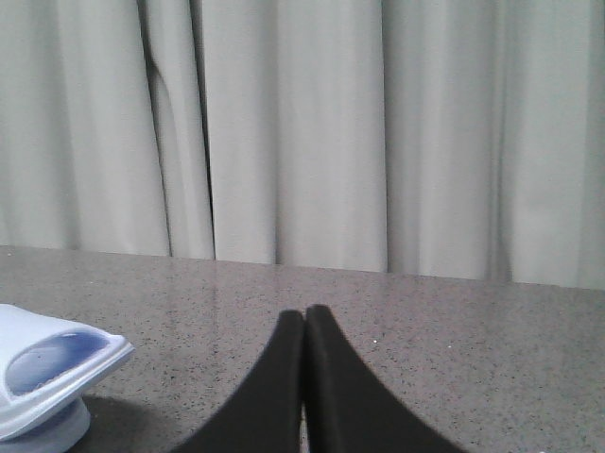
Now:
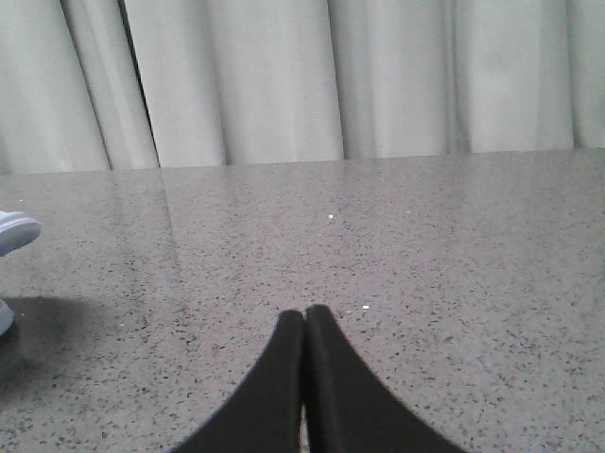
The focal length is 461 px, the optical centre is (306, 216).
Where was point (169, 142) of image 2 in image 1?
[227, 238]
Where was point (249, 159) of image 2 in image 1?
[298, 260]
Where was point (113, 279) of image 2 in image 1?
[176, 387]
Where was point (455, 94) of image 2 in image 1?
[498, 224]
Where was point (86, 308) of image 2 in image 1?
[152, 417]
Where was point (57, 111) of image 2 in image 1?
[132, 201]
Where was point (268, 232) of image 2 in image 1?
hidden
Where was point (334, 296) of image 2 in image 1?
hidden
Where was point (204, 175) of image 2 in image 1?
[256, 273]
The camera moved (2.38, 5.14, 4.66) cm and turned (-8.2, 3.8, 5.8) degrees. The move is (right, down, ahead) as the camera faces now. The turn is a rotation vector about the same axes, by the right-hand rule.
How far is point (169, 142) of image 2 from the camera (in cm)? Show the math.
Match in image 1: (227, 238)
Lens distortion: small
Without the rotation = (227, 238) rotated by (8.2, -3.8, -5.8) degrees = (194, 181)
Disparity in y = 181 − 142 = 39 px
Pixels from centre = 181 − 216 = -35 px
Depth = (focal length × move down − pixels from centre × move ahead) ÷ disparity = (461 × 5.14 − (-35) × 4.66) ÷ 39 = (2369.54 − (-163.1)) ÷ 39 = 2532.64 ÷ 39 = 64.9 cm
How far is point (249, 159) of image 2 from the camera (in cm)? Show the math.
Match in image 1: (298, 260)
Lens distortion: small
Without the rotation = (298, 260) rotated by (8.2, -3.8, -5.8) degrees = (269, 196)
Disparity in y = 196 − 159 = 37 px
Pixels from centre = 196 − 216 = -20 px
Depth = (focal length × move down − pixels from centre × move ahead) ÷ disparity = (461 × 5.14 − (-20) × 4.66) ÷ 37 = (2369.54 − (-93.2)) ÷ 37 = 2462.74 ÷ 37 = 66.6 cm
